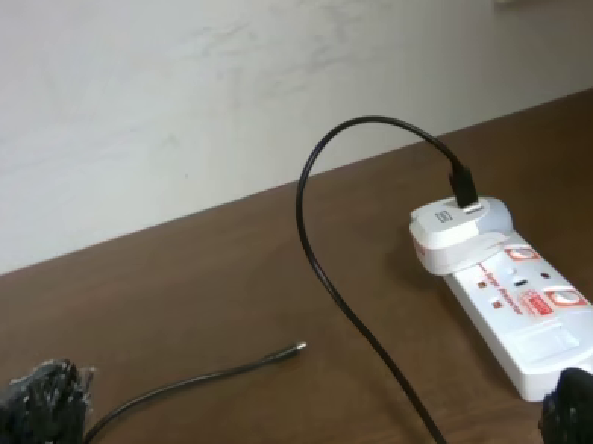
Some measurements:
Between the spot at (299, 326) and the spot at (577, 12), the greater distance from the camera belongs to the spot at (577, 12).
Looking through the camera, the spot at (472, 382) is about 12 inches away.
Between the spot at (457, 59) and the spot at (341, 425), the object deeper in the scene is the spot at (457, 59).
